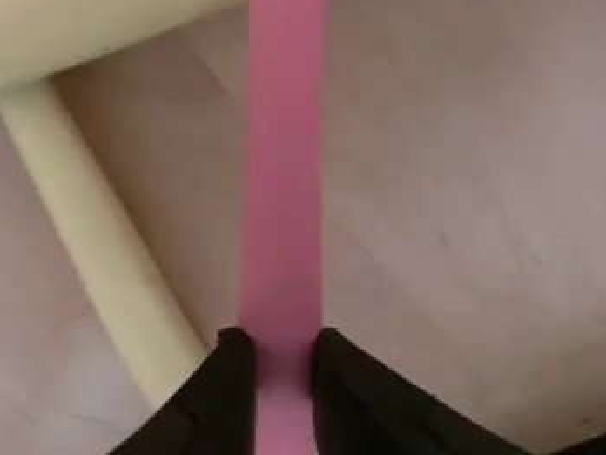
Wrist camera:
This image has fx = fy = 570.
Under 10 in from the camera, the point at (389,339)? Yep.
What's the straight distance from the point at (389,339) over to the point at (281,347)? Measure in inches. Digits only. 2.7
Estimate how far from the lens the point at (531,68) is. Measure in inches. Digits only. 4.8
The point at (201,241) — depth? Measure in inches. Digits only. 5.4
